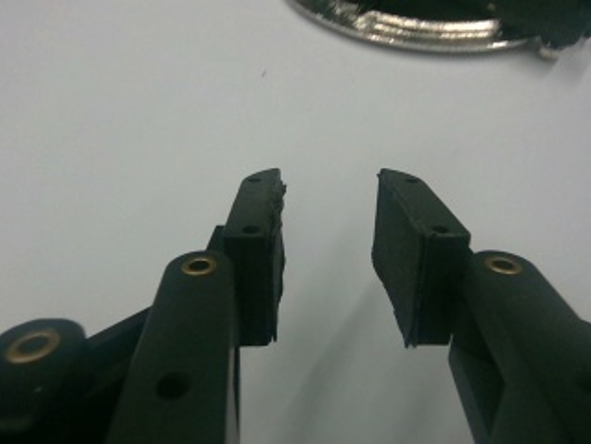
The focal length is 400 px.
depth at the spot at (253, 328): 8.5 centimeters.
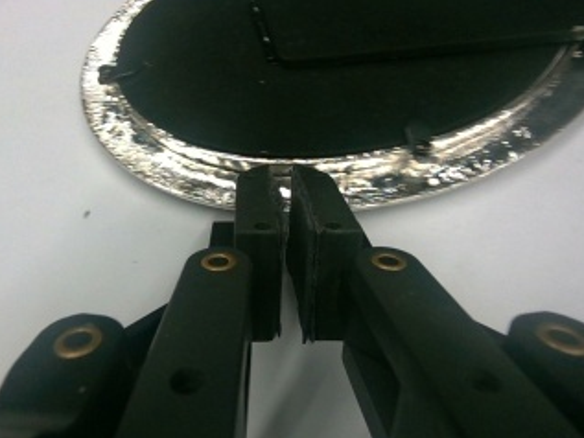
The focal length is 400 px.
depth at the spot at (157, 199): 11.1 centimeters.
